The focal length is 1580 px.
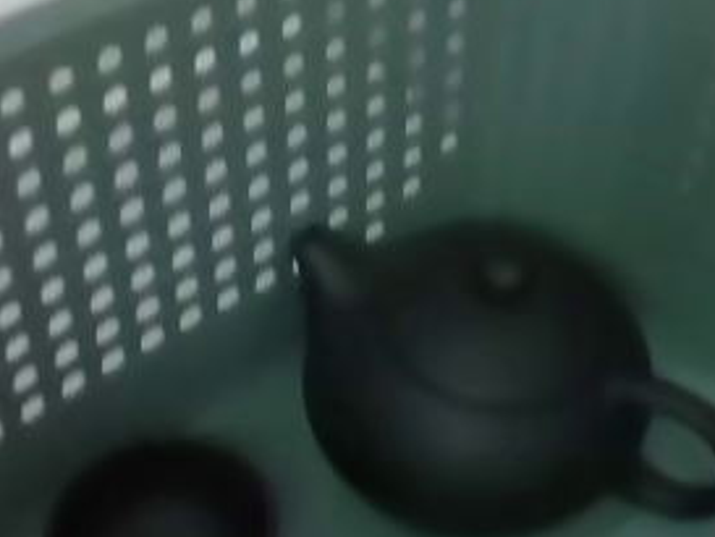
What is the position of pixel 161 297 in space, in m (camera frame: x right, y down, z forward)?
(-0.043, 0.006, 0.358)

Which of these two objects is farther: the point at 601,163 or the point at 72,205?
the point at 601,163

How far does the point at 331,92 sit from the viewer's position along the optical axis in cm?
34.7

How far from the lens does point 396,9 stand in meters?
0.341

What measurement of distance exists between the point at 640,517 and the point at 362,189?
102 mm

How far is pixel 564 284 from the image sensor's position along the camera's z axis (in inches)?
13.93

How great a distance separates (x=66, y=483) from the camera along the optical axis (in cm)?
37.0

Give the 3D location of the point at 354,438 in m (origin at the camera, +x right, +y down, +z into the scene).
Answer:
(-0.001, 0.038, 0.353)

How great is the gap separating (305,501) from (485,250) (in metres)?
0.073

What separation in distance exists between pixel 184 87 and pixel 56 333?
0.202 ft

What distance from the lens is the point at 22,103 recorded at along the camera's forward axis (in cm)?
29.9

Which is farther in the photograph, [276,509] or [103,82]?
[276,509]

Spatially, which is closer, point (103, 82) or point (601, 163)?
point (103, 82)

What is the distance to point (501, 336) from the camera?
0.343m

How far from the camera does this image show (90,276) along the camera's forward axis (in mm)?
339

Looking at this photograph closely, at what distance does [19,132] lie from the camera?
0.303 meters

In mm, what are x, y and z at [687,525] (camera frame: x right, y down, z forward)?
(78, 61, 371)

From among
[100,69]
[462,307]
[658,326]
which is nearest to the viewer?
[100,69]

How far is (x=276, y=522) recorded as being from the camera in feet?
1.166

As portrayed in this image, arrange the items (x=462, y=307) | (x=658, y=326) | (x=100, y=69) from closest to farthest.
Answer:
(x=100, y=69) < (x=462, y=307) < (x=658, y=326)

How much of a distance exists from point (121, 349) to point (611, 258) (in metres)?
0.124

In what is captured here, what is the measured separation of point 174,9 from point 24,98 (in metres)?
0.033

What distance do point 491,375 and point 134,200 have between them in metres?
0.083
